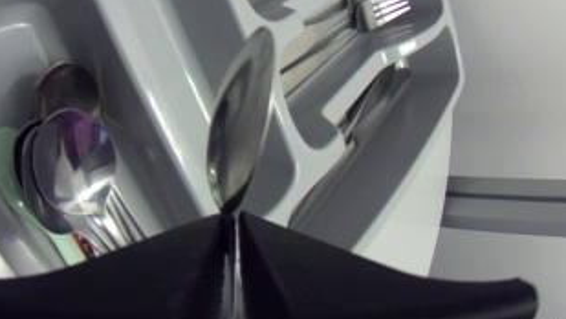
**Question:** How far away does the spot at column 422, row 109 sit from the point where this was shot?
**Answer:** Roughly 32.9 centimetres from the viewpoint.

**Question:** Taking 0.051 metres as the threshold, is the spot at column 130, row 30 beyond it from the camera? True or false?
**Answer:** true

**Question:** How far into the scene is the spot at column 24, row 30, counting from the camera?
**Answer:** The spot at column 24, row 30 sits about 12.7 centimetres away.

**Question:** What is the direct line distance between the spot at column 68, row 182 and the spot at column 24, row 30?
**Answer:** Somewhere around 6.4 centimetres.

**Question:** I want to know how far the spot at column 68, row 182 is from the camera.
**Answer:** Depth: 11.4 centimetres.

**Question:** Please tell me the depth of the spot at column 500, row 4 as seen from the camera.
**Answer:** The spot at column 500, row 4 sits about 53.3 centimetres away.

